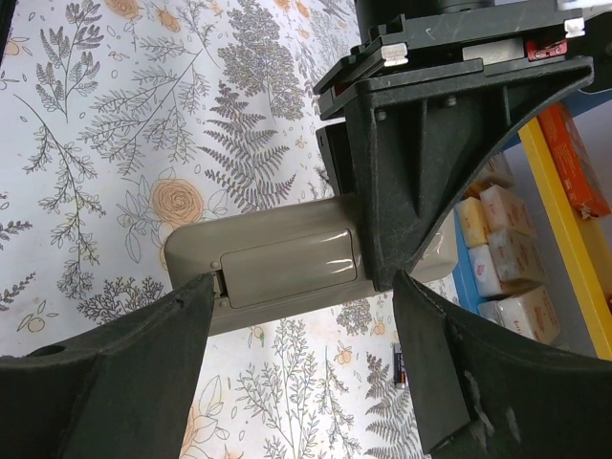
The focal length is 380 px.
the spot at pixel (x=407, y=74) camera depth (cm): 12.9
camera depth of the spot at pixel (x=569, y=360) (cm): 6.6
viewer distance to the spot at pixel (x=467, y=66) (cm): 13.3
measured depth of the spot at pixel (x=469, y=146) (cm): 15.4
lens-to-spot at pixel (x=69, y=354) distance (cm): 7.0
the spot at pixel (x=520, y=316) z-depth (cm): 45.1
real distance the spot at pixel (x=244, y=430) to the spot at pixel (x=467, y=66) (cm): 24.4
